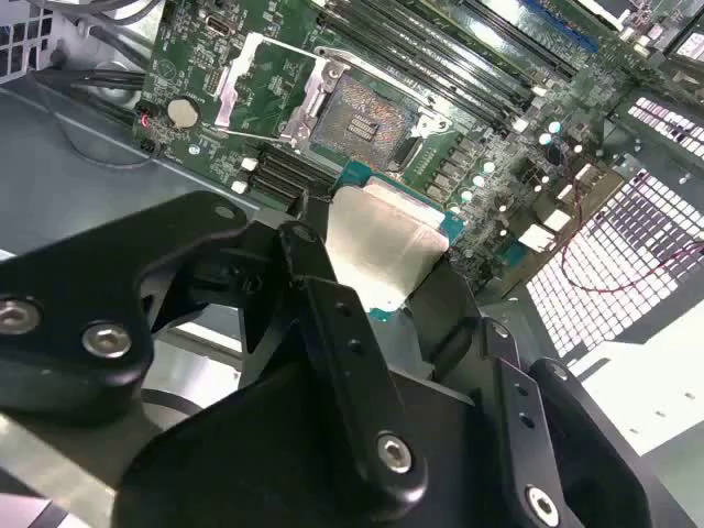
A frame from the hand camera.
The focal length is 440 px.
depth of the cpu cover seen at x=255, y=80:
288 millimeters
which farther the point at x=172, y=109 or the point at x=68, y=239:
The point at x=172, y=109
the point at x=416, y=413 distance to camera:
81 millimeters
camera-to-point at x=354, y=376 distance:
70 millimeters
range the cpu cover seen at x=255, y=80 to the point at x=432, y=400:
263 millimeters
